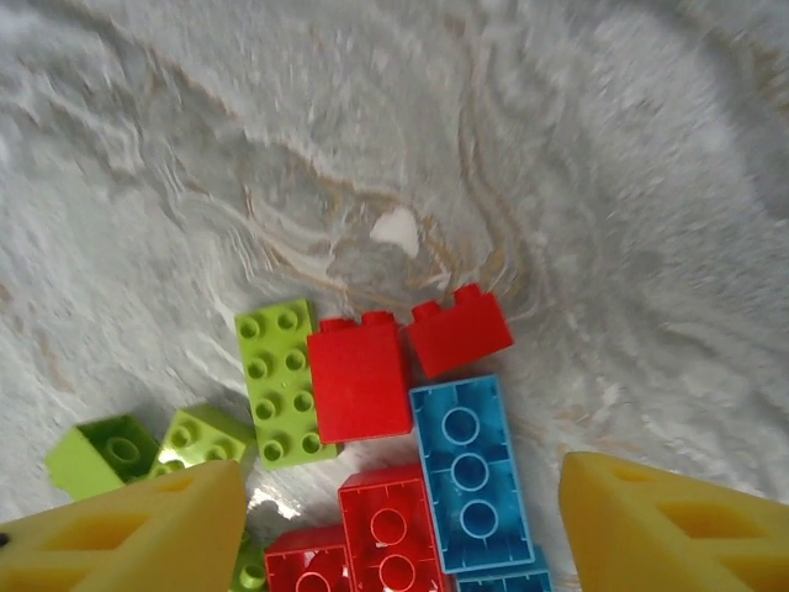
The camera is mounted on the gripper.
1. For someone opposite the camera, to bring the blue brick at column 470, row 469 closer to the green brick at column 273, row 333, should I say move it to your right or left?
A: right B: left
A
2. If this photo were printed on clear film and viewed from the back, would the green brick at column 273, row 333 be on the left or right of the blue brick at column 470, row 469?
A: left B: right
B
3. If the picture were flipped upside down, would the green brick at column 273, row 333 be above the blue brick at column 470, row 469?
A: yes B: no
B
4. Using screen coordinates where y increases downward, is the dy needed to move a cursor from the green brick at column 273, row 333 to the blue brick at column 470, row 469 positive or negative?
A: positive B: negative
A
